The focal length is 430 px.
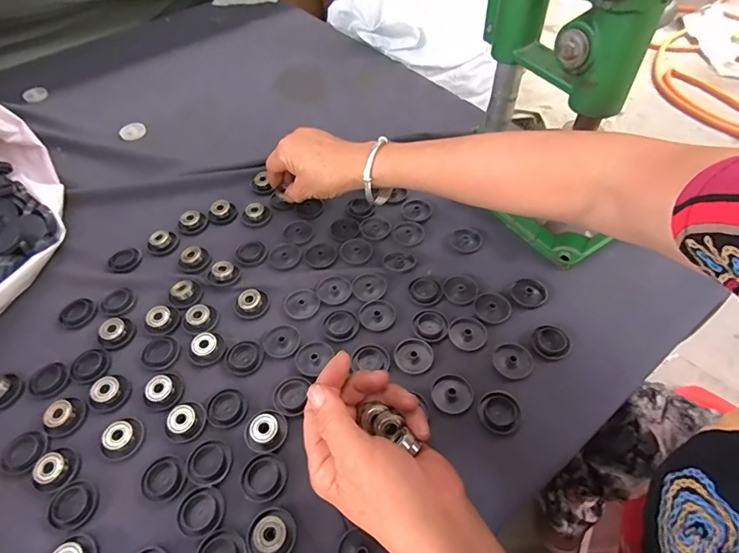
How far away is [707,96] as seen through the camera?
1469mm

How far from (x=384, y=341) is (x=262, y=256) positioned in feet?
0.545

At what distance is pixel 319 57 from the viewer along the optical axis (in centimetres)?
70.3

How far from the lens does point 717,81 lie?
1.518 m

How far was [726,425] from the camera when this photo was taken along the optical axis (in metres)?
0.243

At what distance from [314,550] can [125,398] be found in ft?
0.672

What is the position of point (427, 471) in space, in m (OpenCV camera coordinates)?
(0.034, 0.114, 0.254)

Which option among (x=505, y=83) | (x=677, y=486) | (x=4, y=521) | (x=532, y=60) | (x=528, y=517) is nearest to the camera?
(x=677, y=486)

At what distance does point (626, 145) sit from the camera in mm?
306

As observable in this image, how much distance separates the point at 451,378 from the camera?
36.5 cm

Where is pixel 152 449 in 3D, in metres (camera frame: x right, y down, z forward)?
(-0.172, 0.138, 0.344)

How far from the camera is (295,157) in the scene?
0.426 metres

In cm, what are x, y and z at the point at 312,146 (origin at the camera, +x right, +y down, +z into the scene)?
(-5.6, -12.9, 42.6)

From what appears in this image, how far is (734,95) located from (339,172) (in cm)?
173.6

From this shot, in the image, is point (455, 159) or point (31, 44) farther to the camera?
point (31, 44)

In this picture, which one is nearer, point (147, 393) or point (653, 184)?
point (653, 184)

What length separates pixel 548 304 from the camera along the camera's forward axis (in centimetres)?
40.9

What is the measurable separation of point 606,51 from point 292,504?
0.418m

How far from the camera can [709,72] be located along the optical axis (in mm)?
1559

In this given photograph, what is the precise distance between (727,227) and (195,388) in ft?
1.275

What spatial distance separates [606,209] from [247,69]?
594 mm

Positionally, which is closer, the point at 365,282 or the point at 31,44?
the point at 365,282

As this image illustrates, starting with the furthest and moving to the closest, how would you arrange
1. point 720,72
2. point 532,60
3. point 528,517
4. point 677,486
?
point 720,72 > point 528,517 > point 532,60 > point 677,486
